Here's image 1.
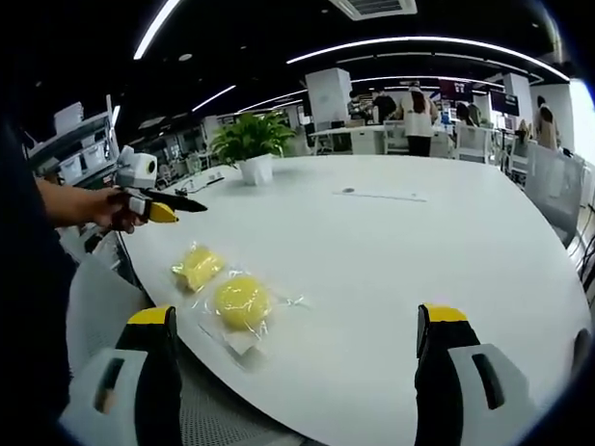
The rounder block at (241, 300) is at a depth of 256 millimetres.
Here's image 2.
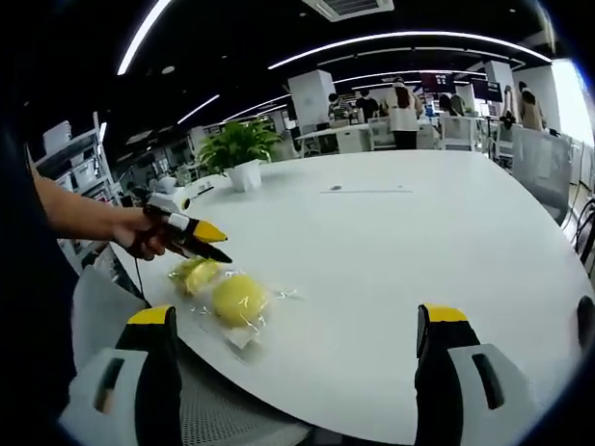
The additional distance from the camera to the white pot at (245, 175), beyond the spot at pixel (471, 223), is 559 millimetres.
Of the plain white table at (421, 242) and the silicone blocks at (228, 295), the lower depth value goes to the silicone blocks.
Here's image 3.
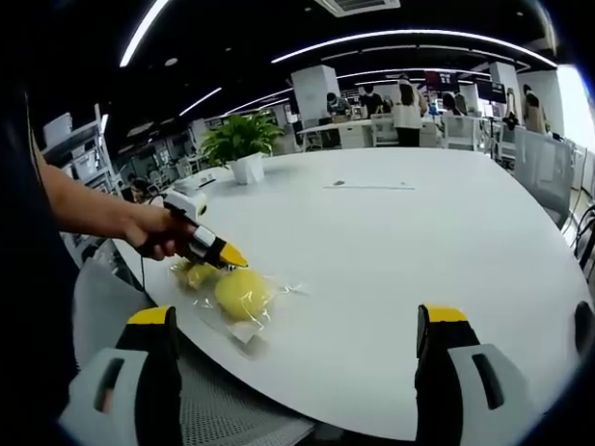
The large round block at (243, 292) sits 265 millimetres from the camera.
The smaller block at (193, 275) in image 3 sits 346 millimetres from the camera.
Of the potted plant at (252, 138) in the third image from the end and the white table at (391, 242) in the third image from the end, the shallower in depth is the white table.
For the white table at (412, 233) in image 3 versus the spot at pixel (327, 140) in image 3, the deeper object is the spot at pixel (327, 140) in image 3.
